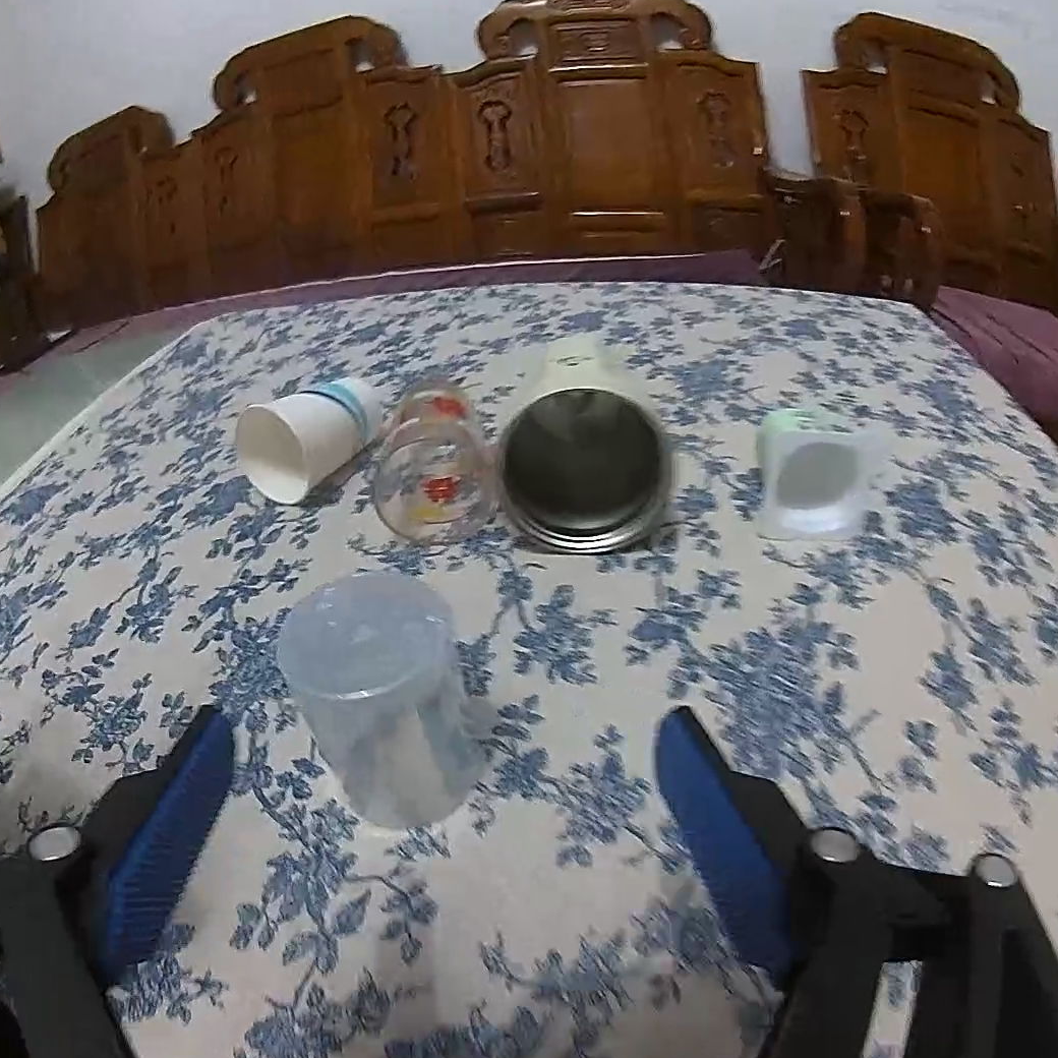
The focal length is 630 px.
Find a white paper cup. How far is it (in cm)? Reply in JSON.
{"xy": [302, 448], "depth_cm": 37.0}
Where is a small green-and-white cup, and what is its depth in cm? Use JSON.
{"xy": [816, 478], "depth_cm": 28.7}
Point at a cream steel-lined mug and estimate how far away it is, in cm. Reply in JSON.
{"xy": [587, 458], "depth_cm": 32.5}
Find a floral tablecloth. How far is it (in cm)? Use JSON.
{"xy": [857, 682], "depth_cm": 22.9}
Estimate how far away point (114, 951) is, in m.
0.064
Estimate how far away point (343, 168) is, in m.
1.284
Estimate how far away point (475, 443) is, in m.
0.335
